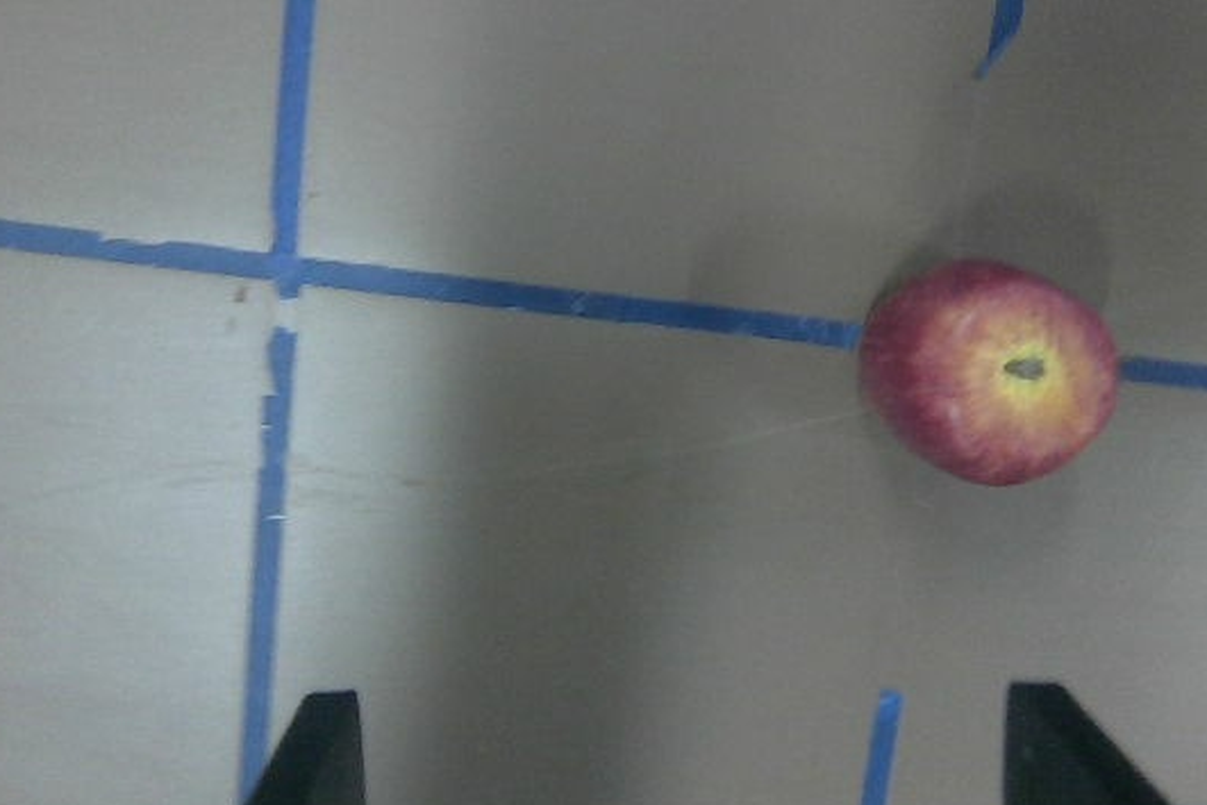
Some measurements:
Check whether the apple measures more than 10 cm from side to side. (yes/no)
No
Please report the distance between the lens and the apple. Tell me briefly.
Measured from the camera, the apple is 33.0 cm away.
